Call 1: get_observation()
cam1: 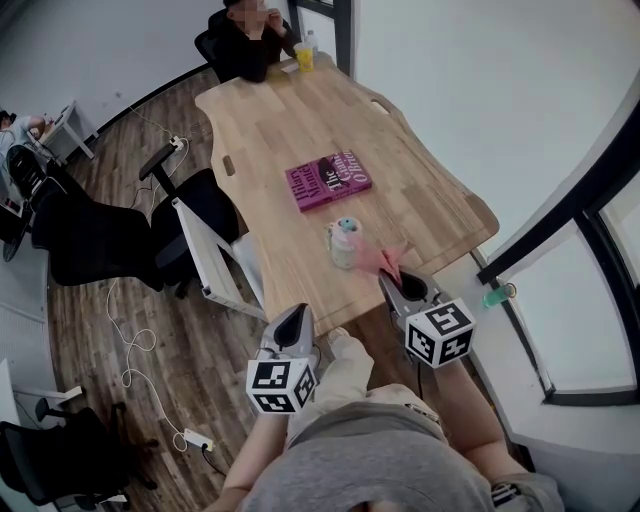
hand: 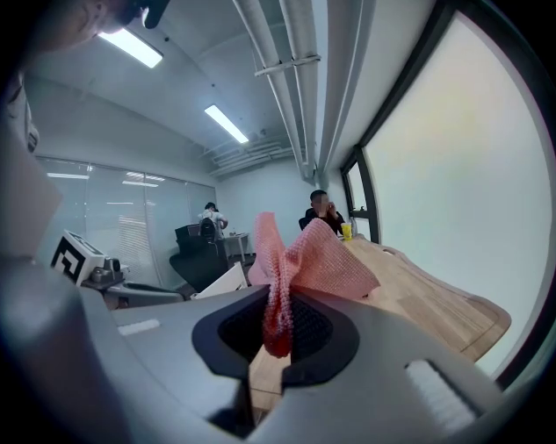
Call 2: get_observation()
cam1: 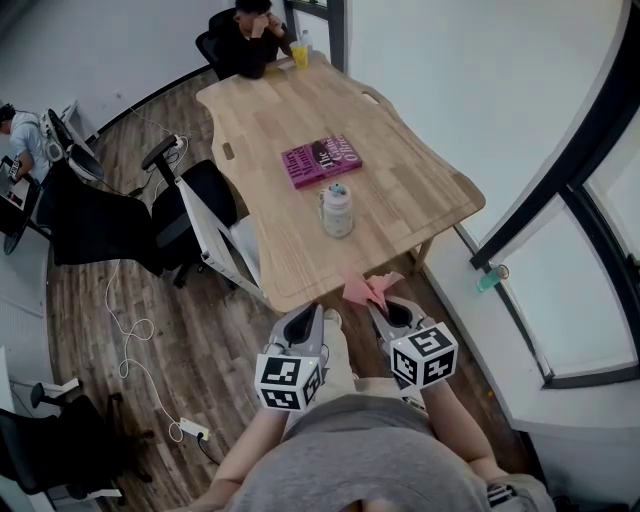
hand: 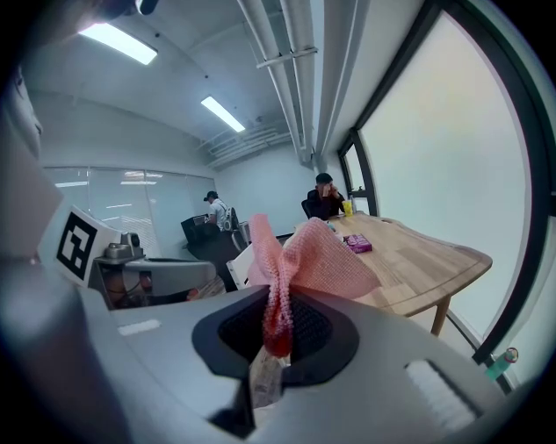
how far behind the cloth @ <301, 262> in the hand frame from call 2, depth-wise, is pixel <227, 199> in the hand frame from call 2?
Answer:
Approximately 394 centimeters.
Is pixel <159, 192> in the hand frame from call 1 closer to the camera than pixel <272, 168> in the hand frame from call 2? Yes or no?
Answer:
Yes.
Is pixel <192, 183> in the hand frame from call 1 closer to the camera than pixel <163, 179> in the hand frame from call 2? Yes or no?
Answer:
No.
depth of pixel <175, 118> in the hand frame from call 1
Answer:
Approximately 179 centimeters.
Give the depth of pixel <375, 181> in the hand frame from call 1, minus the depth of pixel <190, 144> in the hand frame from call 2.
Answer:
-167 centimeters.
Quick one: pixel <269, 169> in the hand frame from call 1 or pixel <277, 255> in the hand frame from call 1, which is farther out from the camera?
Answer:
Pixel <269, 169> in the hand frame from call 1.
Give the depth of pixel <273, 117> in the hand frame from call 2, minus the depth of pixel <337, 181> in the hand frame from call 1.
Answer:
48 centimeters.
